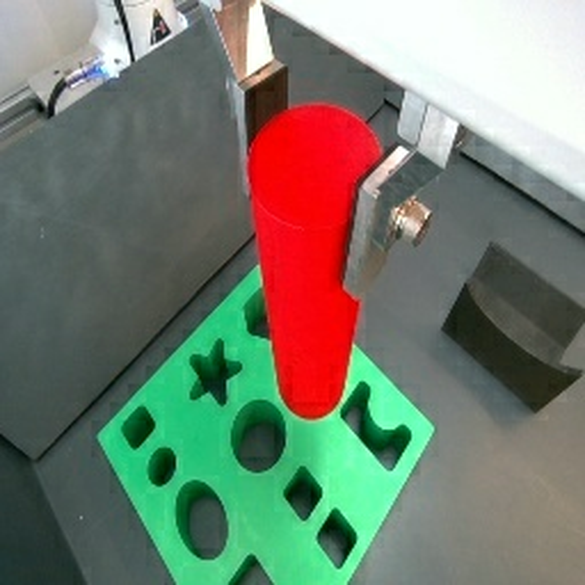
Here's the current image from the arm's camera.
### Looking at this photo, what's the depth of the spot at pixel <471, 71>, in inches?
The depth is 2.6 inches.

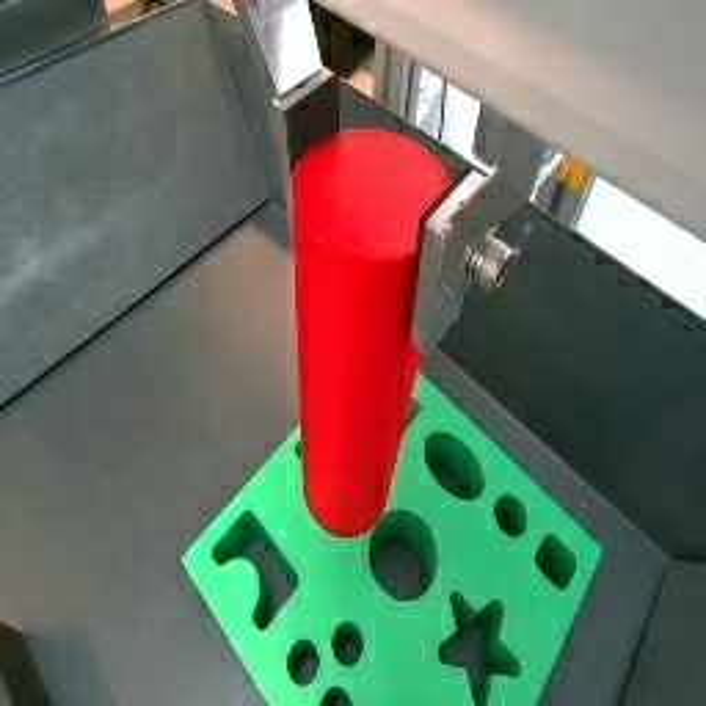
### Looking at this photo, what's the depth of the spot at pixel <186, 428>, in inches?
The depth is 16.8 inches.

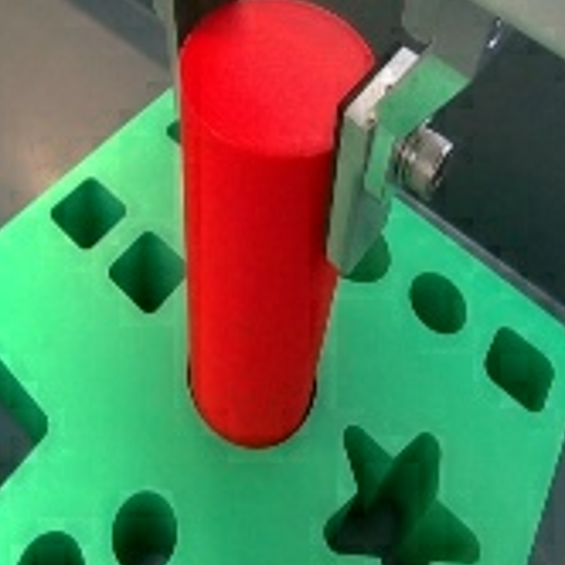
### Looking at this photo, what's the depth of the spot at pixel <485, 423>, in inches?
The depth is 8.7 inches.

